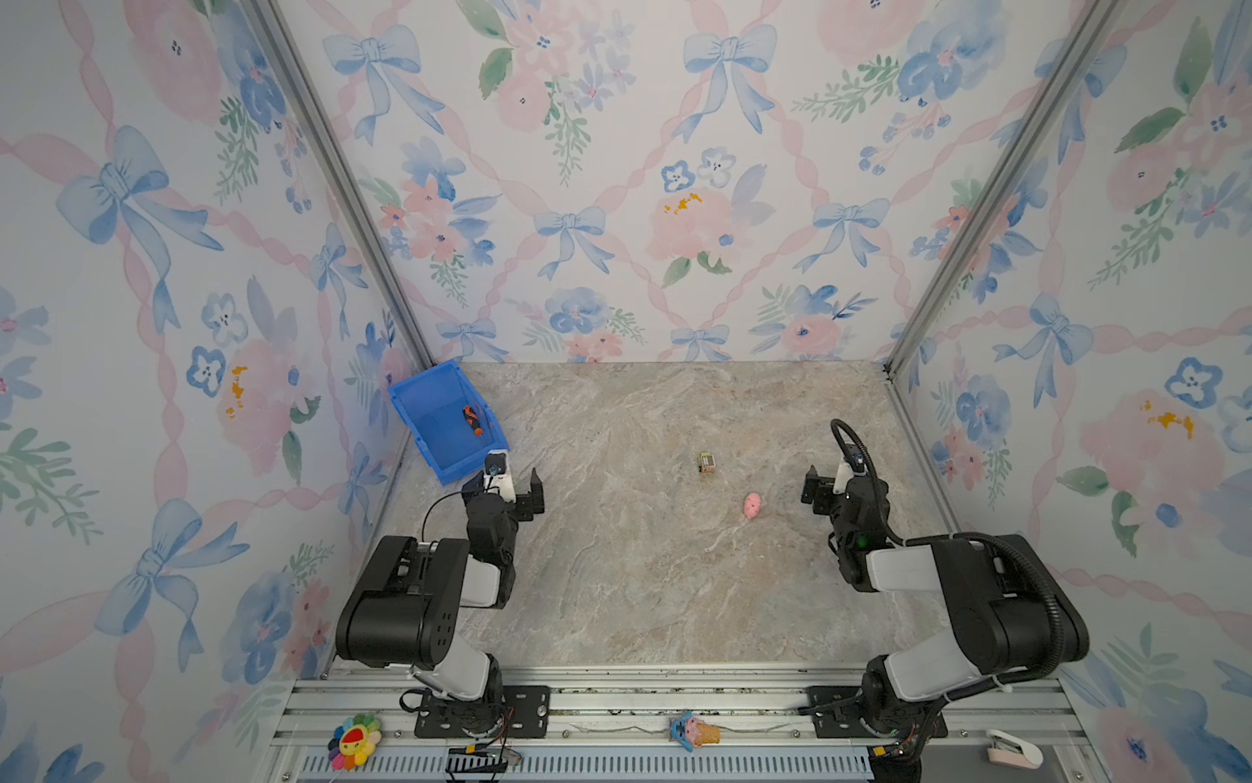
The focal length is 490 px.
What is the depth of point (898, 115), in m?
0.822
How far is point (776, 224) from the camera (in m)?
0.971
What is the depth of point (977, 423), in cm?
97.2
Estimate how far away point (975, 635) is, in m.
0.471
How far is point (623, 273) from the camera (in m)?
1.063
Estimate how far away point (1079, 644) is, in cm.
45.1
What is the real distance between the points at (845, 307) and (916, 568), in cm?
70.6
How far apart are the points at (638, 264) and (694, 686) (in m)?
0.810
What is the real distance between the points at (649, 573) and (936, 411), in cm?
74.8
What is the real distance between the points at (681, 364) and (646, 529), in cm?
45.8
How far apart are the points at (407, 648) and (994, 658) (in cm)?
54.2
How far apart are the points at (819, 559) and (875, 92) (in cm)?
80.7
